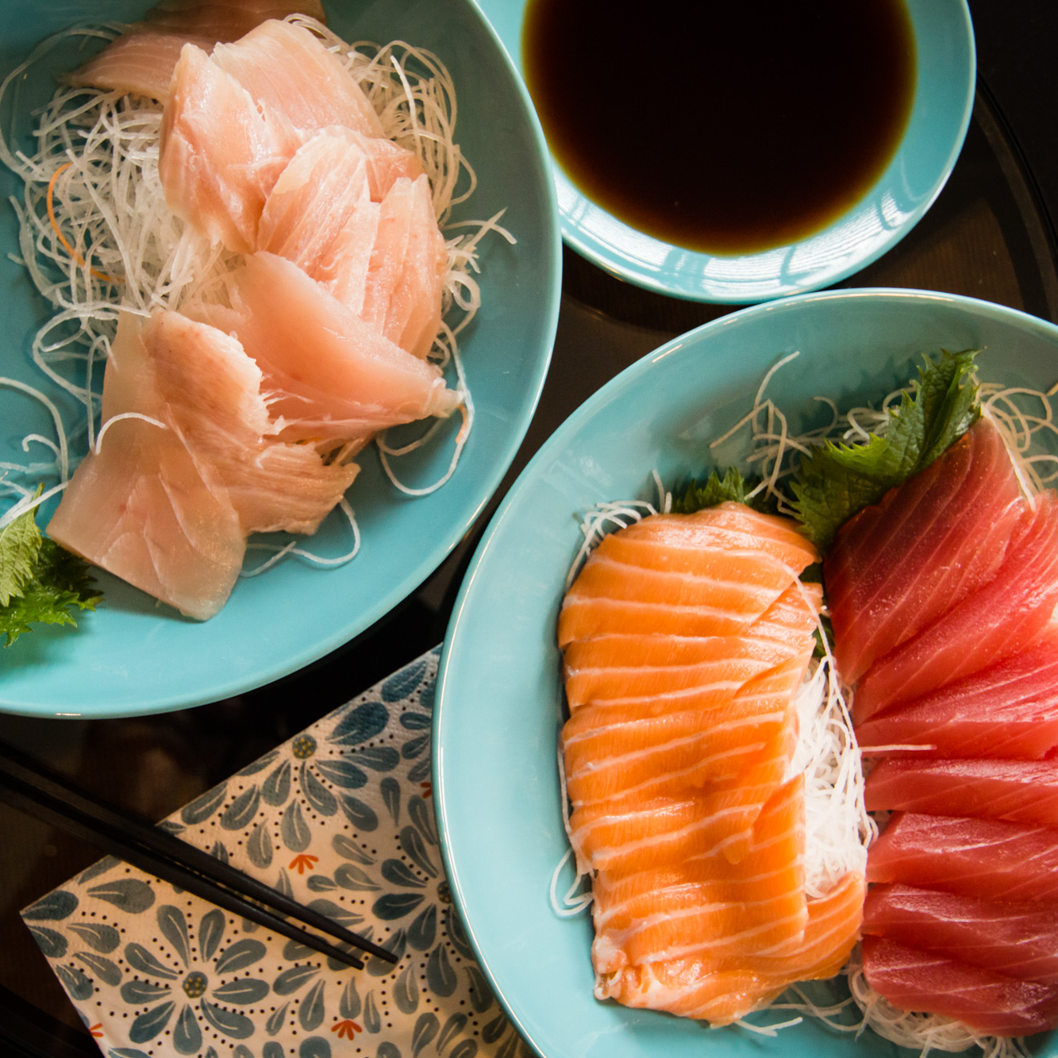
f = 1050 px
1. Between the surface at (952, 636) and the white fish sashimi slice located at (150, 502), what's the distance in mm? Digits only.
216
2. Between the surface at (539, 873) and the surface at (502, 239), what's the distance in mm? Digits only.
174
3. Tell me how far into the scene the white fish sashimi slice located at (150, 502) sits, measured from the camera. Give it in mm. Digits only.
280
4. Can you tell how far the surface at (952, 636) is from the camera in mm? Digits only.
276
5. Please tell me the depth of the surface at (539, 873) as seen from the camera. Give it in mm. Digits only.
285
